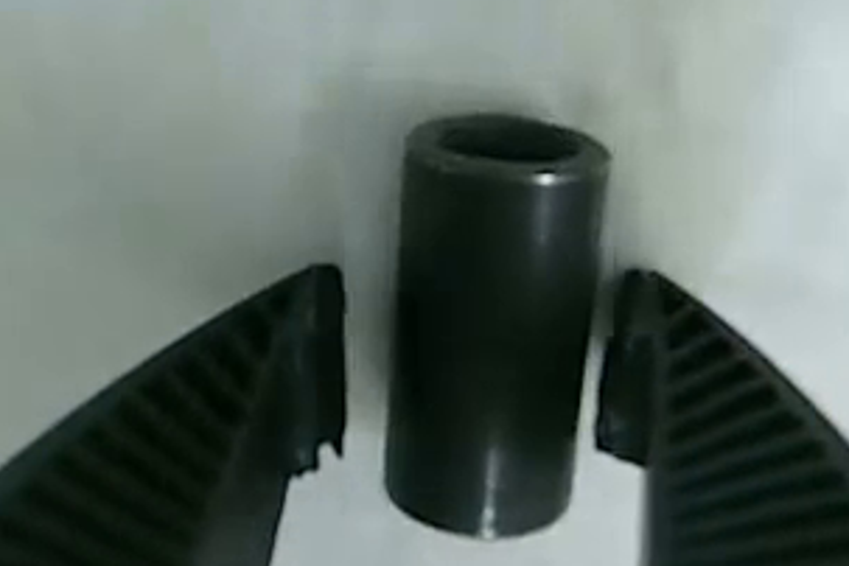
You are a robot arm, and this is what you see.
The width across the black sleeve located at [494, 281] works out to 2 cm.
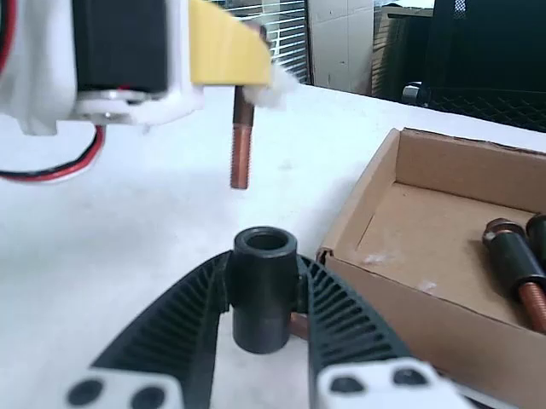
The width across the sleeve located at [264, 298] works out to 2 cm.
